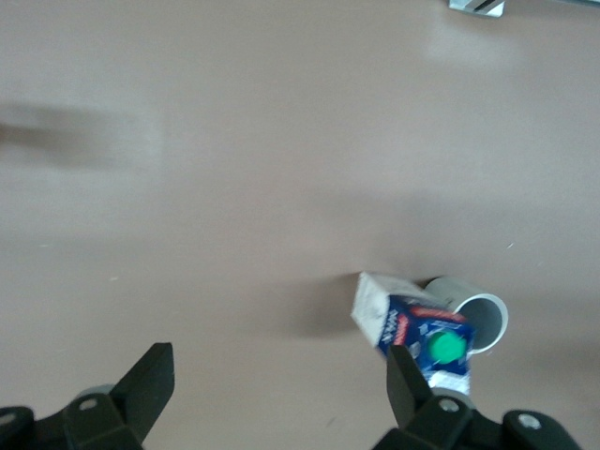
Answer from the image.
Measured across, the round green cap located at [446, 347] comes to 3.8 cm.
In camera coordinates, the round green cap located at [446, 347] has a depth of 36.2 cm.
